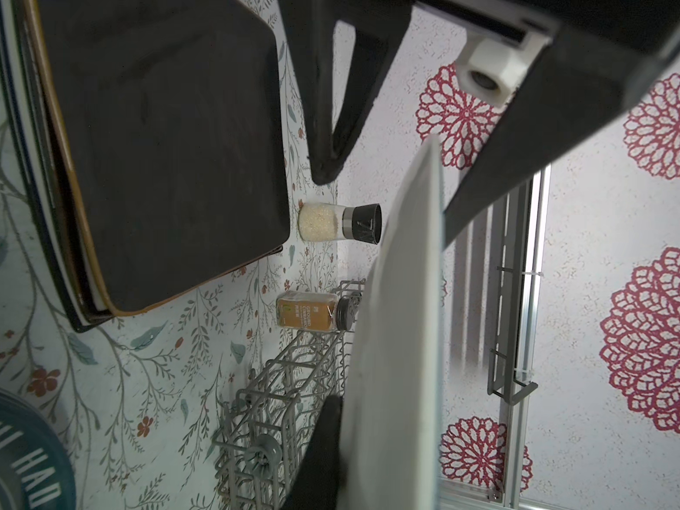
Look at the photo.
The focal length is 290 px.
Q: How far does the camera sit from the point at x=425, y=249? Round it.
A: 6 centimetres
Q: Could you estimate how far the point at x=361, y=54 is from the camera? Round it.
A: 12 centimetres
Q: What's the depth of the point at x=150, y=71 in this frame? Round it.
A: 18 centimetres
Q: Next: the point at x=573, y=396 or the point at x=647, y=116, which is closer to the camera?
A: the point at x=647, y=116
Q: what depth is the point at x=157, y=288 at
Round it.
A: 19 centimetres
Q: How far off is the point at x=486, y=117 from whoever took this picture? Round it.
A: 58 centimetres
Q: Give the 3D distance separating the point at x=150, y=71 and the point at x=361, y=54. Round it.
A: 14 centimetres
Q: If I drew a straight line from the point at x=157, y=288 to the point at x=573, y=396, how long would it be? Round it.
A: 79 centimetres
